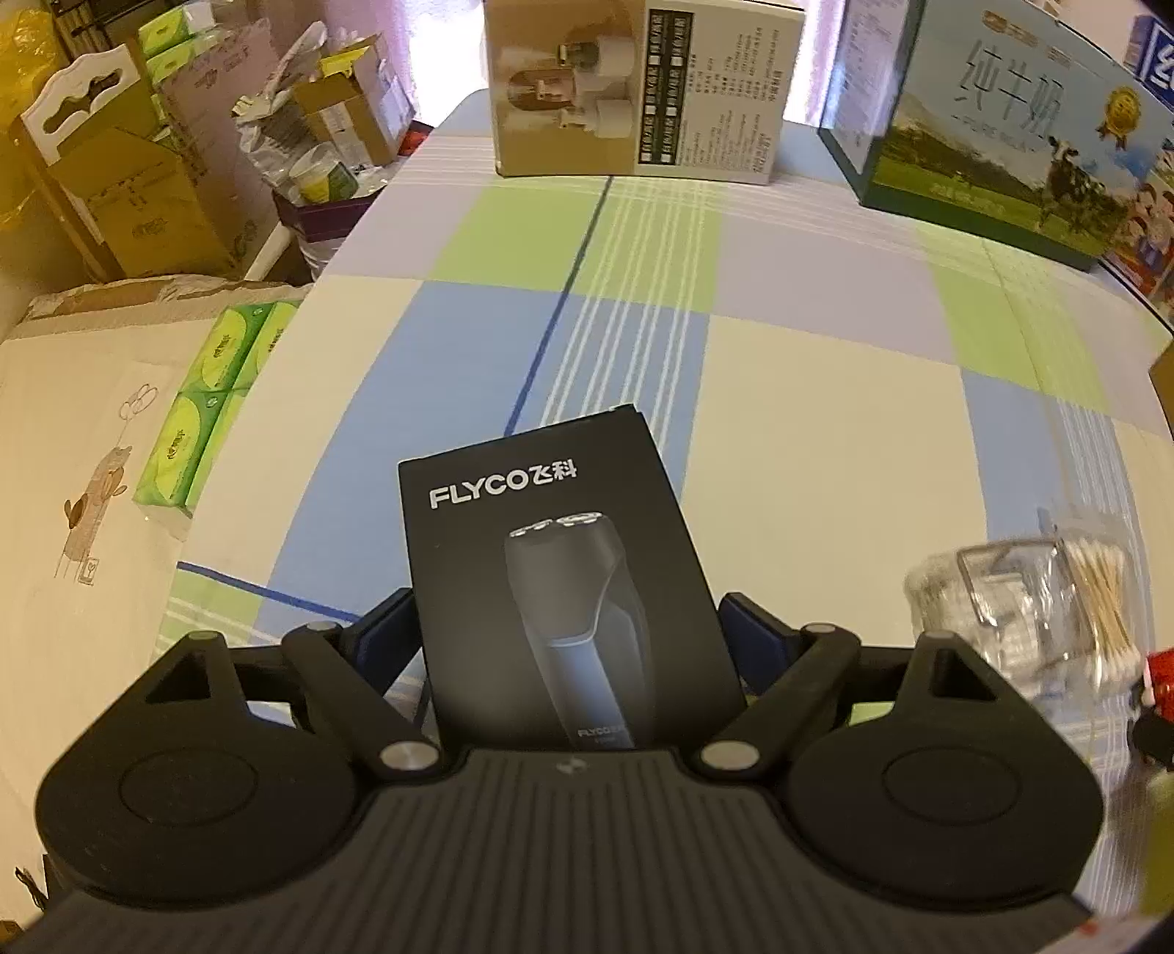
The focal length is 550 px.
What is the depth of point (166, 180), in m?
0.59
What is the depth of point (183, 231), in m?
0.67
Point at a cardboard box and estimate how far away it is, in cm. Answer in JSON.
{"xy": [360, 111], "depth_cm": 64.5}
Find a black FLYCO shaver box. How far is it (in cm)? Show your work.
Location: (569, 621)
Opposite edges: (423, 635), (699, 565)
Size in the image = √((699 - 423)² + (635 - 565)²) = 285 px
Real size ≈ 7.1 cm
Distance from the camera = focal length · real size / size in the image = 550 · 7.1 / 285 = 13.7 cm
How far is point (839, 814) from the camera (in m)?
0.05
